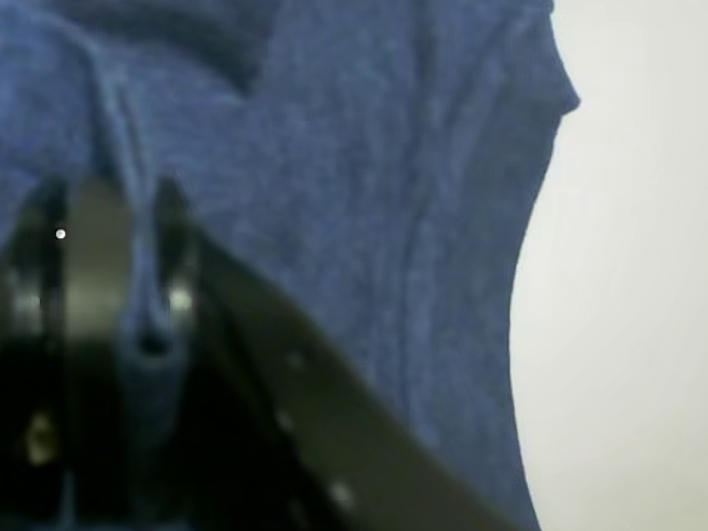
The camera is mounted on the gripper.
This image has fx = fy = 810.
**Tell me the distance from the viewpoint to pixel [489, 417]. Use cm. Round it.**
Roughly 17 centimeters from the viewpoint.

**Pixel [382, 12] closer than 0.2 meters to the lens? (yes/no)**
yes

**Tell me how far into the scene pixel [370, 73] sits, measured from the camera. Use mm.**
Estimated at 168 millimeters.

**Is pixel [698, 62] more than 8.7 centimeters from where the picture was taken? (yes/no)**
yes

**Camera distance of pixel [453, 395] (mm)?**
About 168 millimeters.

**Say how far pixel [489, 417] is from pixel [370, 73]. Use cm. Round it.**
Approximately 7 centimeters.

